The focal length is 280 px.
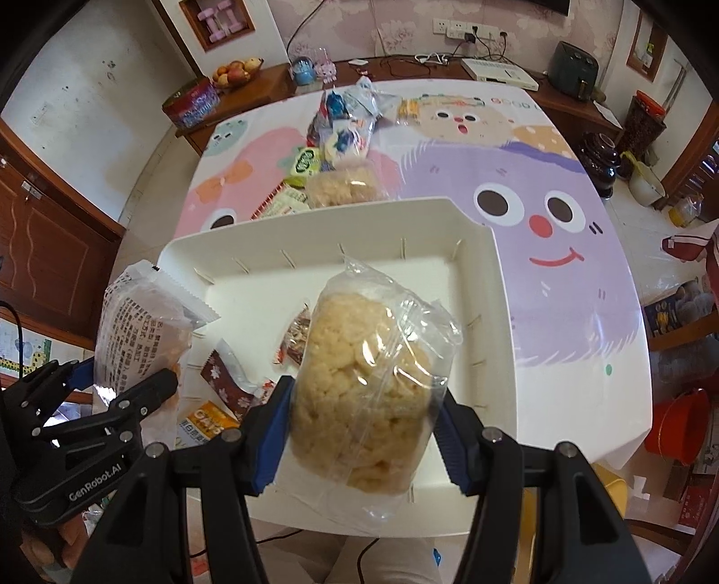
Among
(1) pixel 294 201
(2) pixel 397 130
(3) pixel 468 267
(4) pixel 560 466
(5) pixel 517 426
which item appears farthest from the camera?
(2) pixel 397 130

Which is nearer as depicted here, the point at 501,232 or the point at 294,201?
the point at 501,232

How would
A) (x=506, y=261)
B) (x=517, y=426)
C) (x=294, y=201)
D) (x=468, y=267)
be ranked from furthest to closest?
(x=294, y=201)
(x=506, y=261)
(x=468, y=267)
(x=517, y=426)

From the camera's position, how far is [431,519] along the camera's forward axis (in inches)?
5.98

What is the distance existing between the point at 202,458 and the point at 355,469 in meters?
0.061

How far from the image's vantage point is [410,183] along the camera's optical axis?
310mm

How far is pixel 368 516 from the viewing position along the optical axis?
10.3cm

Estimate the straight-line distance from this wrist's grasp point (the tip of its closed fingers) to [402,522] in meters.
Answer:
0.121

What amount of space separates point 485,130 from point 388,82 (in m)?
0.225

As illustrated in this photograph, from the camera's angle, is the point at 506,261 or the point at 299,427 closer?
the point at 299,427

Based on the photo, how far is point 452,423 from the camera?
86 mm

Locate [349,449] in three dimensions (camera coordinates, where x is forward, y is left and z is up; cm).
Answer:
(9.7, 0.4, -5.4)

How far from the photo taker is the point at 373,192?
279 mm

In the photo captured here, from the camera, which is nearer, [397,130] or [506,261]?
[506,261]

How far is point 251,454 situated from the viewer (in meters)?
0.070

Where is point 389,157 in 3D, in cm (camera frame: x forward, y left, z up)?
(32.8, -3.9, 20.3)

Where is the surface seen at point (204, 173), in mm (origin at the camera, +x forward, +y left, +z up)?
(392, 282, 245)

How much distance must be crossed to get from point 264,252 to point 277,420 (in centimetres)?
20.9

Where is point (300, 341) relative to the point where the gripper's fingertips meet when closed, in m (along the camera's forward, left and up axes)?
(0.114, 0.055, 0.007)

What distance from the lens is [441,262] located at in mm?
271

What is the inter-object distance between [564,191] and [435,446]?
36.4 cm

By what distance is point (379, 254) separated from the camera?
0.886 feet

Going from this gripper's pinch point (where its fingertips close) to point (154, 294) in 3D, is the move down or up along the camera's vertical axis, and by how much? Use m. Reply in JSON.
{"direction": "up", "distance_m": 0.046}

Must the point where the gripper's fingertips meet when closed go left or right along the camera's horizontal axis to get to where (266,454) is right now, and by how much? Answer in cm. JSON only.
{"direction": "left", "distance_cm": 3.1}

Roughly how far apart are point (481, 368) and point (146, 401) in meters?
0.243

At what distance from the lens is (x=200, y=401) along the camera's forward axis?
0.264m

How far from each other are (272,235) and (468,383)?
0.743 feet
